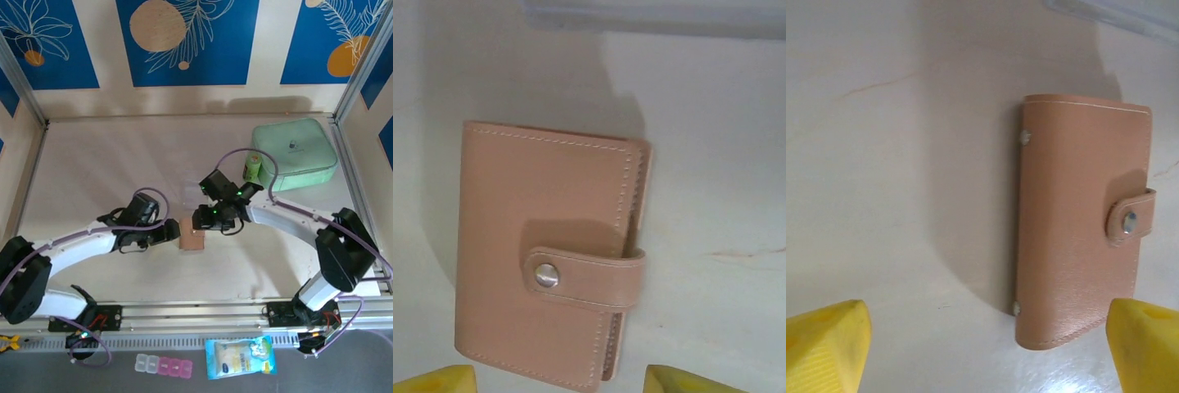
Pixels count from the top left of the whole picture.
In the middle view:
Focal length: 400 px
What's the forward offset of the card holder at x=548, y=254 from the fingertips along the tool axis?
63mm
